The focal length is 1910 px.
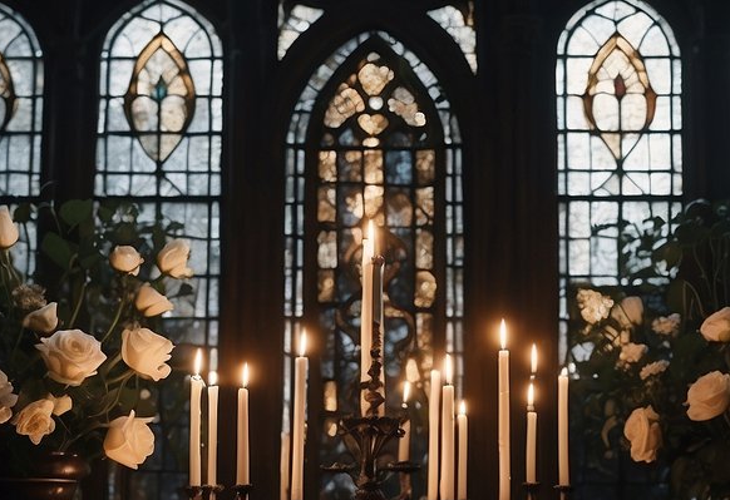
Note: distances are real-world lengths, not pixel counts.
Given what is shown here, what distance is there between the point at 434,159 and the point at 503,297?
81 cm

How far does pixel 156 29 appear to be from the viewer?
30.6 feet

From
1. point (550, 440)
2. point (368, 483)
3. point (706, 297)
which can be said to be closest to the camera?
point (368, 483)

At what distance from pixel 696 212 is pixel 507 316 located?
2647 millimetres

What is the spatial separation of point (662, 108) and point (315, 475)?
2409 mm

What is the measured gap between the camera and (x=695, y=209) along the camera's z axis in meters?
5.97

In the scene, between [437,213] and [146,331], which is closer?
[146,331]

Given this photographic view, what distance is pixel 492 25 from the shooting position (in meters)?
9.11

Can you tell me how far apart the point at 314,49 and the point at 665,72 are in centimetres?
169

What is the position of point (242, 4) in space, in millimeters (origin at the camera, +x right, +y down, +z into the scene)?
(-586, -1179, 9187)

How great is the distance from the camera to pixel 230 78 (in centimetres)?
909

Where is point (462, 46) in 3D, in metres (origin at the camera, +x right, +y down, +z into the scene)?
(0.47, -0.98, 9.16)

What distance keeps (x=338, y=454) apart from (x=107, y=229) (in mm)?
2834

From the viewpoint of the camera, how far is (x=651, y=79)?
360 inches

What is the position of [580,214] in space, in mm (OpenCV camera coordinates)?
(1011, -165, 8941)

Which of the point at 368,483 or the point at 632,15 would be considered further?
the point at 632,15

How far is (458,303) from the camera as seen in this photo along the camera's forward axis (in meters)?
8.82

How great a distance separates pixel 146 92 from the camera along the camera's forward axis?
9208 mm

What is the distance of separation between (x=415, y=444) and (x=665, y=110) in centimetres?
204

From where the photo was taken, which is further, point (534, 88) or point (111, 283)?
point (534, 88)

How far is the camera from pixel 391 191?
353 inches

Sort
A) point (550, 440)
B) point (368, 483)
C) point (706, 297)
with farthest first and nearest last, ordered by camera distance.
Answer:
point (550, 440)
point (706, 297)
point (368, 483)

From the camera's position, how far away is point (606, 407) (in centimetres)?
576
